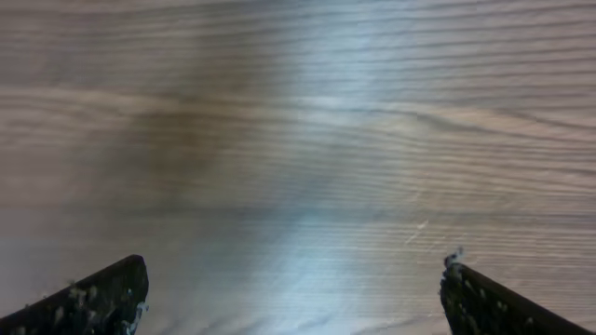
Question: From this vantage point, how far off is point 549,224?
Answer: 223 mm

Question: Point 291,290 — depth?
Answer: 222 mm

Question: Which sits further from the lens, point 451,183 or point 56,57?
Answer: Point 451,183

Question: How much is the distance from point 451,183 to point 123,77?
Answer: 218 mm

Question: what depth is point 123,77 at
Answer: 174 mm

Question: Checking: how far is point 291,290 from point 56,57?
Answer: 208 mm

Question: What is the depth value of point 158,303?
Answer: 216 mm

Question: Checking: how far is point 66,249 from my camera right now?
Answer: 200 mm

